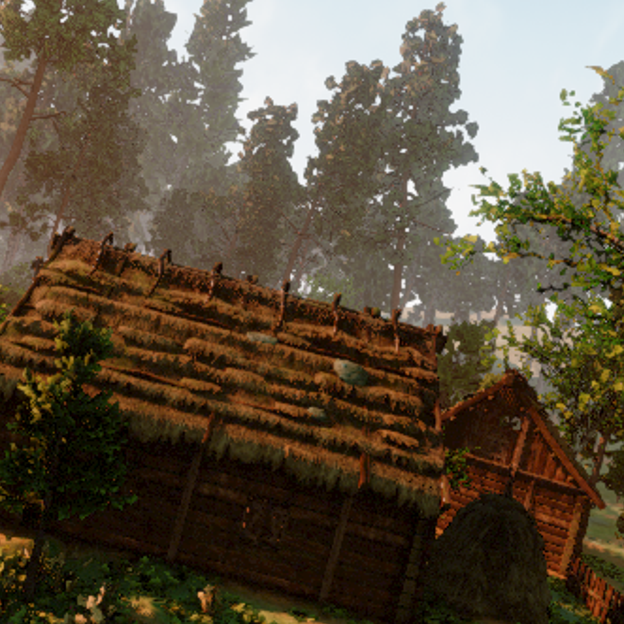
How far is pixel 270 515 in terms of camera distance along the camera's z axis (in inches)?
604

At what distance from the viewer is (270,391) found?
1629 cm

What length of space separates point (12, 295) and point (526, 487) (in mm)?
48853

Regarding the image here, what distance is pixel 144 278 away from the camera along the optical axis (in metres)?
18.4

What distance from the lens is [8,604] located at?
11.6 meters

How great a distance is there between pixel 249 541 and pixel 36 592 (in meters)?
5.22

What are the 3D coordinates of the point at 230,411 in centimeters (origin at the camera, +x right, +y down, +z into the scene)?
(-215, 261, 1534)

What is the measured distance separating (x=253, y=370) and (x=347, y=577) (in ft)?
19.4

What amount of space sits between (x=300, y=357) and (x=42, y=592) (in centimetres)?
890

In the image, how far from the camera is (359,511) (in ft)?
50.8

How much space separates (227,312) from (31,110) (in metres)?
59.2

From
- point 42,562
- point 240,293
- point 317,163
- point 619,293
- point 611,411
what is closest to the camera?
point 42,562

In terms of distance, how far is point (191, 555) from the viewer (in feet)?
48.9

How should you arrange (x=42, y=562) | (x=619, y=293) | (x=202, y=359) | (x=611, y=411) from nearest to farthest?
(x=42, y=562), (x=202, y=359), (x=611, y=411), (x=619, y=293)

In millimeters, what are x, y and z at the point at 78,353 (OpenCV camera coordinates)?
(-5126, 927, 12624)

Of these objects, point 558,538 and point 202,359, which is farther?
point 558,538

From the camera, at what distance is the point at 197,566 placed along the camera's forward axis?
14.9 m

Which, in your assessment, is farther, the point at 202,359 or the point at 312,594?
the point at 202,359

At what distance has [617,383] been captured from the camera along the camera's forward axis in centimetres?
3166

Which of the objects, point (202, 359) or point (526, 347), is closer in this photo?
point (202, 359)

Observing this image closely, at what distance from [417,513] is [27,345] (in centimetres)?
1099

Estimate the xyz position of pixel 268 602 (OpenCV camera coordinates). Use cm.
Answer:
(-109, 702, 1423)

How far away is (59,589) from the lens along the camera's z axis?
12586 mm
